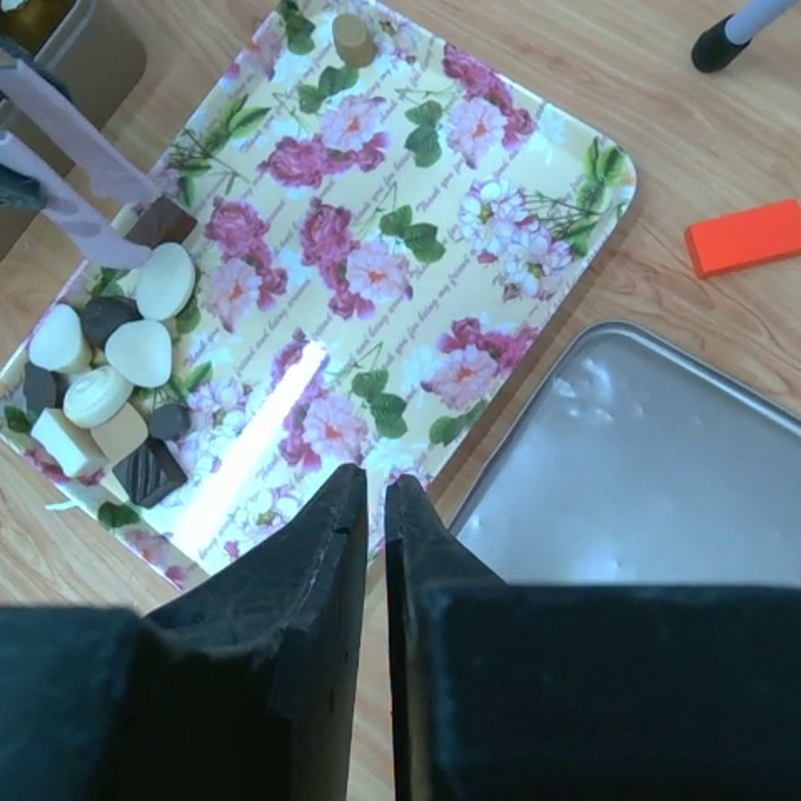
> If a wipe transition reveals the image starting from the right edge, is the gripper revealed before or after the chocolate at (147,474)?
before
> Which direction, left or right, do you sweep the chocolate at (147,474) to get it closer to the gripper, as the camera sees it?
right
